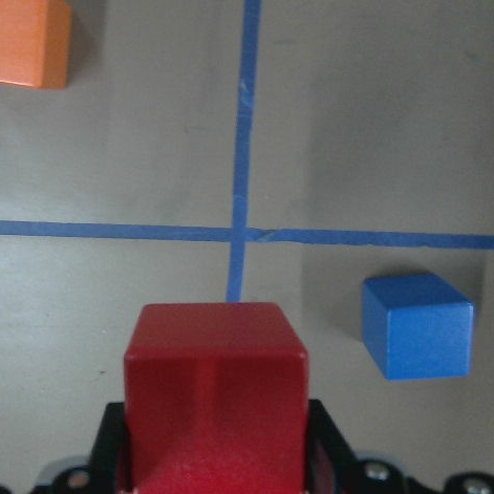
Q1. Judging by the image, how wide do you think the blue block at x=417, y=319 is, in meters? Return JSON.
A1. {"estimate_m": 0.065}

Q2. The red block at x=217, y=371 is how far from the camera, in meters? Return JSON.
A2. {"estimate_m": 0.127}

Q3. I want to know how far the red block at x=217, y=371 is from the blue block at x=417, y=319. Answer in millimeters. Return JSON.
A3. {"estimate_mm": 202}

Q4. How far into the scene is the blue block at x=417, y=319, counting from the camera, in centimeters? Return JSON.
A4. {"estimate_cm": 28.3}

